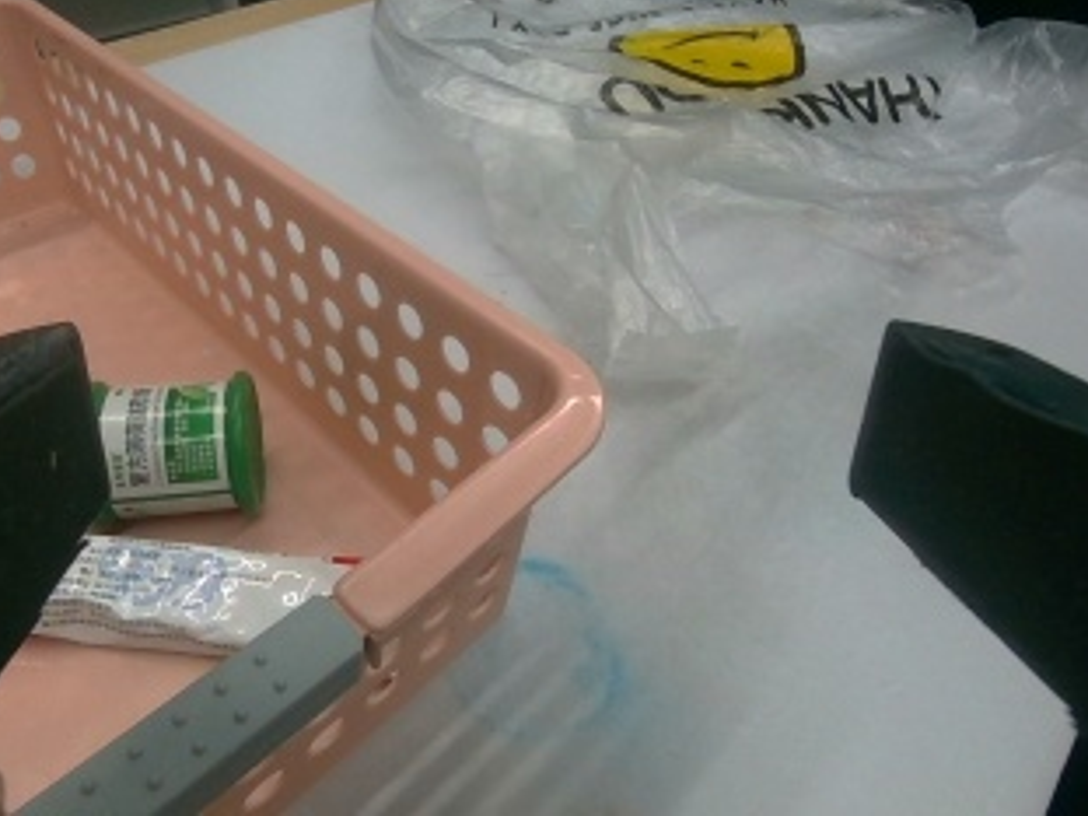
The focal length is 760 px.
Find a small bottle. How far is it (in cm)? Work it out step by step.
Position in the image: (176, 446)
Edges: (175, 387), (183, 513)
Size in the image = √((183 - 175)² + (513 - 387)²) = 126 px
Physical size ≈ 3.3 cm
Depth = focal length × physical size / size in the image = 760 × 3.3 / 126 = 19.9 cm
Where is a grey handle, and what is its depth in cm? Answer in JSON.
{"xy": [225, 719], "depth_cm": 9.5}
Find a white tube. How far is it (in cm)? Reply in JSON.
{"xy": [173, 593], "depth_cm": 18.3}
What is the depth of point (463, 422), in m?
0.174
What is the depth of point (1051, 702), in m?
0.186
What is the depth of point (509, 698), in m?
0.184
